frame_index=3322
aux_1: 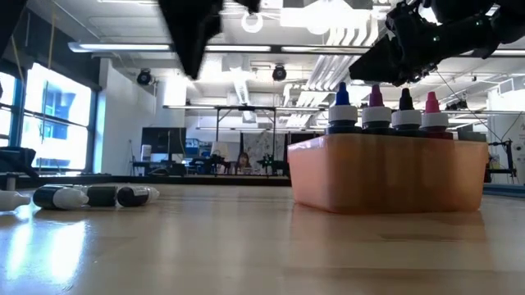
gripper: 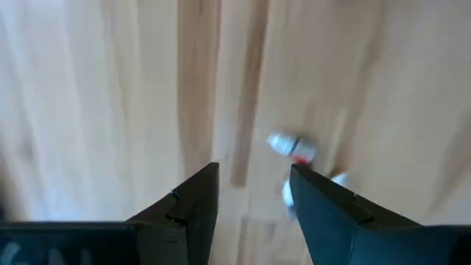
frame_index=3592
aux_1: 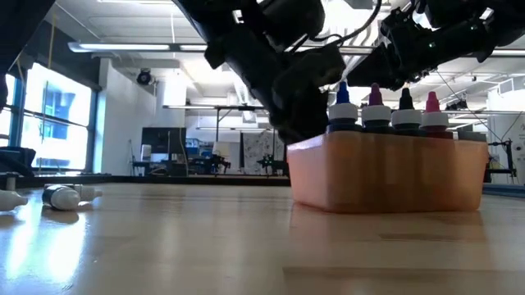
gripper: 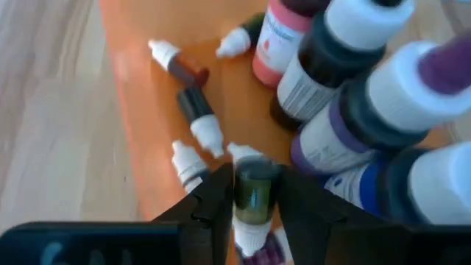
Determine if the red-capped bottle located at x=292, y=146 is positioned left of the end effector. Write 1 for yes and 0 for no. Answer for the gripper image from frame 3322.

0

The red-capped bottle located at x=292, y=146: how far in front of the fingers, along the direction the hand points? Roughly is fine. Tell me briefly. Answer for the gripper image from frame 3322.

Something like 0.13 m.

